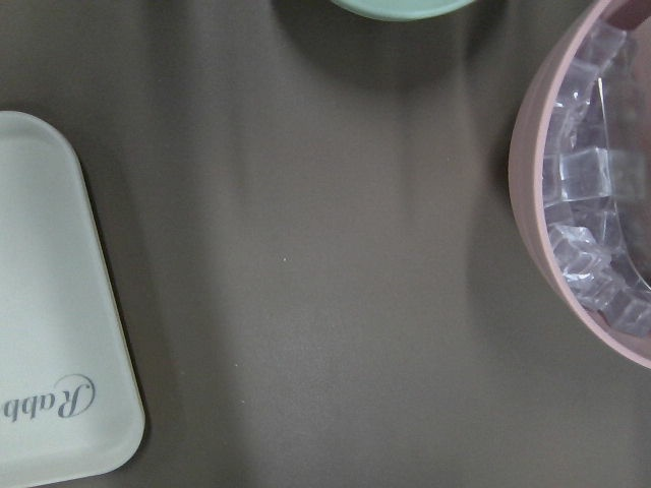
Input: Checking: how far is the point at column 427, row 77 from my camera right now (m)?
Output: ~0.274 m.
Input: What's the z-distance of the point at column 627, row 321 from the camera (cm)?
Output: ~23.5 cm.
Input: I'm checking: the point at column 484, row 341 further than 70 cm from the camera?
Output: No.
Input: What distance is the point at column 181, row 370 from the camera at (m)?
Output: ~0.297 m.
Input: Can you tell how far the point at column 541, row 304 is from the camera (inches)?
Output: ~11.9 in.
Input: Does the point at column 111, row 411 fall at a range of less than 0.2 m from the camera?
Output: No.
